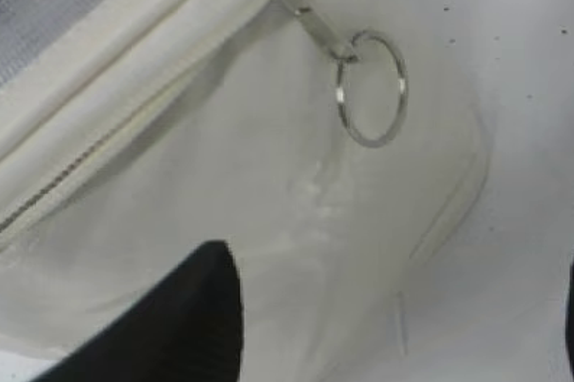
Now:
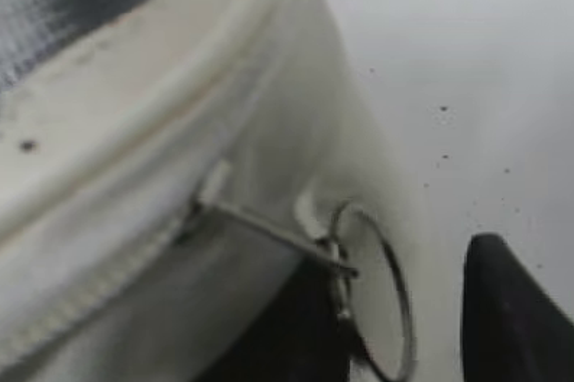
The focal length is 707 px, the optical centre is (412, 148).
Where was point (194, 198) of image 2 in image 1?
out of view
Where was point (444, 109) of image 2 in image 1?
[443, 8]
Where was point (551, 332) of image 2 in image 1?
on the gripper
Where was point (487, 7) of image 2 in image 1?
out of view
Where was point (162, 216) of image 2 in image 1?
out of view
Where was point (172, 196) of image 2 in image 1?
out of view
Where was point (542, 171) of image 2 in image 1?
[521, 32]
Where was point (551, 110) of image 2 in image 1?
out of view
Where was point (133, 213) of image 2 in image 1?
out of view
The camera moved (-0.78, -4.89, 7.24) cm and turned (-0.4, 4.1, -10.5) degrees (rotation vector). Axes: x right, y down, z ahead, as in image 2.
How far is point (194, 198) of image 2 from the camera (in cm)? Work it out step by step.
Same point in image 1: out of view, so can't triangulate
Depth: about 7.3 cm
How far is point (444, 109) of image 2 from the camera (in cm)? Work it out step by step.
Same point in image 1: (443, 8)
Lens distortion: small
Without the rotation = (443, 8) rotated by (0.4, -4.1, 10.5) degrees = (418, 7)
Disparity in y = 7 - 109 = -102 px
Pixels from centre = 7 - 148 = -141 px
Depth = (focal length * move down - pixels from centre * move ahead) / disparity = (707 * (-4.89) - (-141) * 7.24) / (-102) = (-3457.23 - (-1020.84)) / (-102) = -2436.39 / (-102) = 23.9 cm
